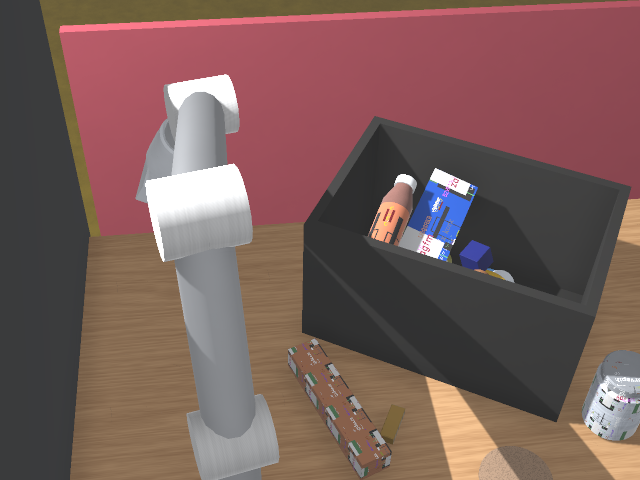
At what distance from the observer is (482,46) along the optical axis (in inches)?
60.55

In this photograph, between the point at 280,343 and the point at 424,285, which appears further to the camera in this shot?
the point at 280,343

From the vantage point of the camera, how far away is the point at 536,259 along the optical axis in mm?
1368

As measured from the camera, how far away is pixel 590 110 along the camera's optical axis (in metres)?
1.67

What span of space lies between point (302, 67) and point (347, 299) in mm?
485

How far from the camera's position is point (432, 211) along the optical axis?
4.115 feet

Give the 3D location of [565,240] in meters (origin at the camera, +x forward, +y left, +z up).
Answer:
(1.321, -0.364, -0.001)

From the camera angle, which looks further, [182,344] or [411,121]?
[411,121]

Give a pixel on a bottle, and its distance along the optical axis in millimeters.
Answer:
(394, 211), 1205 millimeters

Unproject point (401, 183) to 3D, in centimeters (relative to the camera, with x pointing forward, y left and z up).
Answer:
(124.1, -11.4, 7.9)

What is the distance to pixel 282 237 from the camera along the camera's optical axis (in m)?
1.46

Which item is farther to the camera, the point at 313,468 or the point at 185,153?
the point at 313,468

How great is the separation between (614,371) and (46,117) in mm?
800

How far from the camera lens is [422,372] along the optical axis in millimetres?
1260

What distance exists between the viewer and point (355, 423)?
115.8 centimetres

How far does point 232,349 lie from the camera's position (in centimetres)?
86.9

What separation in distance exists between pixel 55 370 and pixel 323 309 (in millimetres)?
374

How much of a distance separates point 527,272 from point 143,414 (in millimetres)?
622
